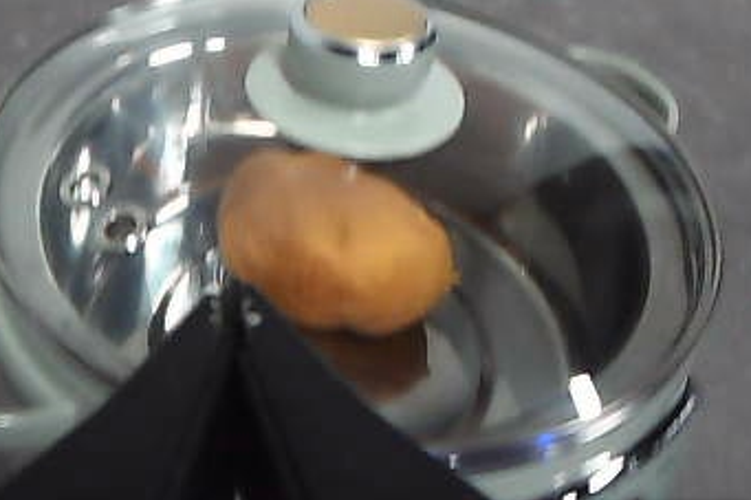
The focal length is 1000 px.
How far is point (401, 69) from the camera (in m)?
0.29
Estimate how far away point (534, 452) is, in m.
0.26
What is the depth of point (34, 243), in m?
0.31
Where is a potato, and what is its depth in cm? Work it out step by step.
Pixel: (335, 238)
Endpoints: (234, 167), (426, 316)
Span in the image = √((426 - 234)² + (316 - 167)²) = 243 px
Actual span ≈ 9.2 cm
Distance from the camera = focal length × actual span / span in the image = 1000 × 9.2 / 243 = 37.9 cm
